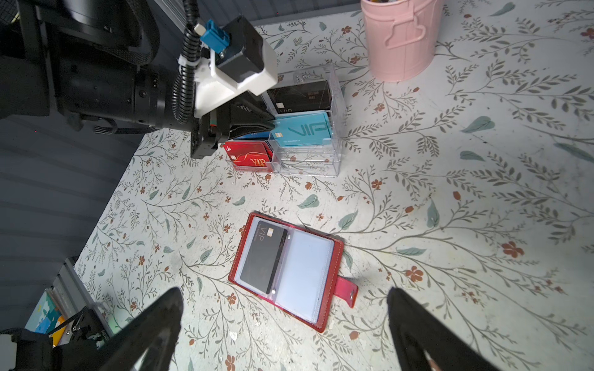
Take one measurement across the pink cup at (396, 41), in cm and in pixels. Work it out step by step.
Physical span ≈ 8.7 cm
Edges: (366, 41), (436, 41)
Apparent span = 436 - 366 = 70 px
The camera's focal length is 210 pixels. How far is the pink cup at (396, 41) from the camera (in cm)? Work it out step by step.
Distance = focal length * physical span / apparent span = 210 * 8.7 / 70 = 26.1 cm
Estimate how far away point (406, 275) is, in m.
0.234
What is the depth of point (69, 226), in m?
0.555
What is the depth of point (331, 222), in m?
0.289
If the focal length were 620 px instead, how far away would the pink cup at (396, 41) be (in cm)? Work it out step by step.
Distance = focal length * physical span / apparent span = 620 * 8.7 / 70 = 77.1 cm
